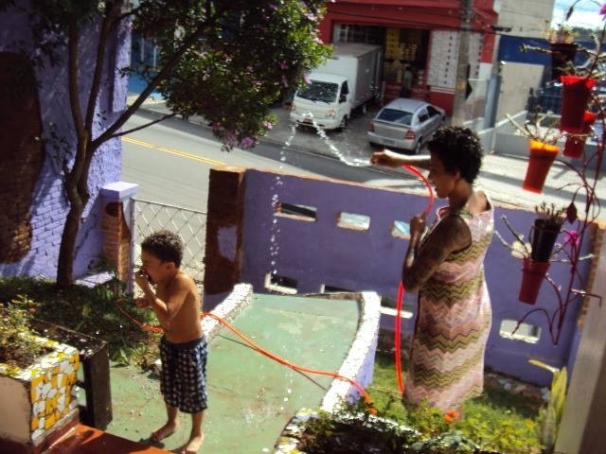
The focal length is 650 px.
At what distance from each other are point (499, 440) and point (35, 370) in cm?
195

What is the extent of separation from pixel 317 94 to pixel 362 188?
43.9 ft

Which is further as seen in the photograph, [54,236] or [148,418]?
[54,236]

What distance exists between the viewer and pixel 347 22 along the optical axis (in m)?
24.3

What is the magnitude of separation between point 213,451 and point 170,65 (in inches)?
139

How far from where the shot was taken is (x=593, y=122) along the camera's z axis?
3158 millimetres

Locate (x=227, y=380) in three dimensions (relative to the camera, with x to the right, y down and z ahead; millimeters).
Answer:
(-544, 1111, 4703)

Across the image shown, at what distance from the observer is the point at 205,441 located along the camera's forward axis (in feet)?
12.8

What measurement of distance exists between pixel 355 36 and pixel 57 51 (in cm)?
2025

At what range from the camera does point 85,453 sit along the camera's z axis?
120 inches

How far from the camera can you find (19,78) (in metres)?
5.96

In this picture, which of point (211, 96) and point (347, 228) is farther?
point (347, 228)

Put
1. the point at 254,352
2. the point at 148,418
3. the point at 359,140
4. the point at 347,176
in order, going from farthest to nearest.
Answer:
the point at 359,140, the point at 347,176, the point at 254,352, the point at 148,418

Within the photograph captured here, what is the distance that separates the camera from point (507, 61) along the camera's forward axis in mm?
23531

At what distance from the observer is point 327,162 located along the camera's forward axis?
60.4 feet

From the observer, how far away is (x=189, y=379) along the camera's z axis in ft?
11.6

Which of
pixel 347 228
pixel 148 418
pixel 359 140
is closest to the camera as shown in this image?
pixel 148 418

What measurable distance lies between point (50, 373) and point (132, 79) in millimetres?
22365

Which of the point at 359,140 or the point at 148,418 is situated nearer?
the point at 148,418

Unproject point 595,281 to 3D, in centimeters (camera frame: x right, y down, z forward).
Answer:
(140, 26, 312)

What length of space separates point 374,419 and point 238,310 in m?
3.48

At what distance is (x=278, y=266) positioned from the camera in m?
8.39

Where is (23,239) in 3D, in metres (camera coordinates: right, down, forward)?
(-2.87, 0.13, 6.69)
